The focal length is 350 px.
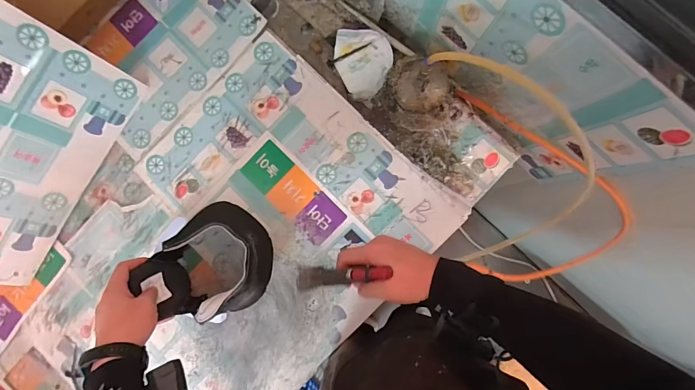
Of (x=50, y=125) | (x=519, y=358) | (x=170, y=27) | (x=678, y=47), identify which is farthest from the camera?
(x=170, y=27)

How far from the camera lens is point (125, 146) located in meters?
0.729

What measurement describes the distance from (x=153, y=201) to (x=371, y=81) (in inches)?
19.45

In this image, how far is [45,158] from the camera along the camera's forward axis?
658mm

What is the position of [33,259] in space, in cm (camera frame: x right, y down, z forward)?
(-62.9, 12.9, 70.4)

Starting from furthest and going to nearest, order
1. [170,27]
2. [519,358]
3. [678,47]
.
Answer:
[170,27]
[519,358]
[678,47]

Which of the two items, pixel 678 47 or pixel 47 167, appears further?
pixel 47 167

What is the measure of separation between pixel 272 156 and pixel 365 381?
42.8 cm

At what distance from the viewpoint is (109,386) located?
366mm

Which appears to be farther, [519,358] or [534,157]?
[534,157]

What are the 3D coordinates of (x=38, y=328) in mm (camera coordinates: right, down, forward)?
(-630, 273, 716)

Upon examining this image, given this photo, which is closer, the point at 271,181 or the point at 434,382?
the point at 434,382

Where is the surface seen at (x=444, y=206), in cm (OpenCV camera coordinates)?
(18.1, 2.2, 65.2)

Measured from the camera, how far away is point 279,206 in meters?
0.683

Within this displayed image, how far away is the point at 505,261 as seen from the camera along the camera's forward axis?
4.609 ft

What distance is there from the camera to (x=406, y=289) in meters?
0.411

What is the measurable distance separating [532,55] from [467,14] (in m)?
0.105

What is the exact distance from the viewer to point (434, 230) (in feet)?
2.152

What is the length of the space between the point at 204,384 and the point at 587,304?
49.34 inches

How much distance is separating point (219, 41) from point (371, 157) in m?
0.393

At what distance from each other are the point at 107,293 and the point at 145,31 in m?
0.565

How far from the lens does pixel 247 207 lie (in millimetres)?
686

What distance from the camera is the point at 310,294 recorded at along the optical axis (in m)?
0.664
